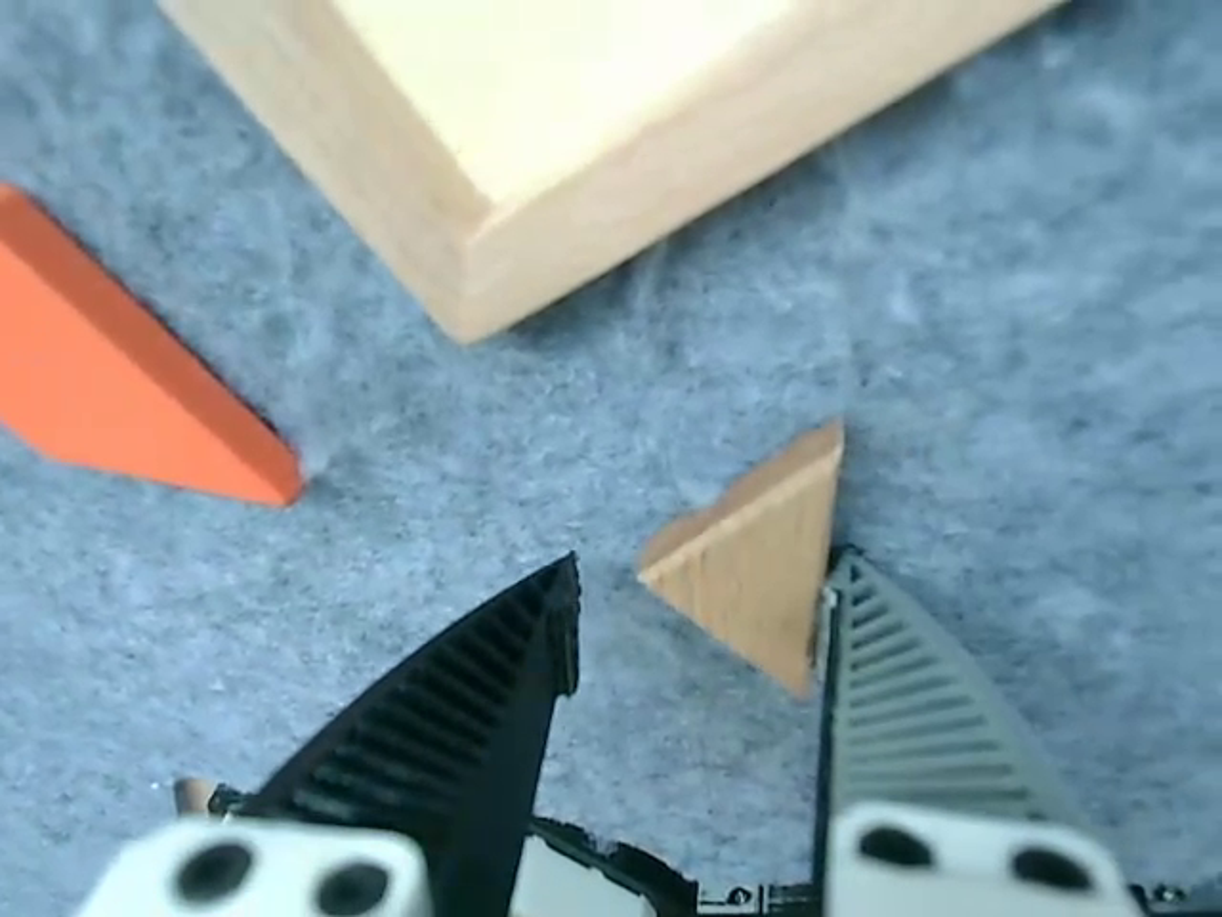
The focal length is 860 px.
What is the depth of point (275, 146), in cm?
9.3
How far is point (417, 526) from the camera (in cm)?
12.6
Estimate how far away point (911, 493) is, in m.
0.108
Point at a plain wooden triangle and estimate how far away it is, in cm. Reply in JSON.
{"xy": [739, 564], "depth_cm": 11.0}
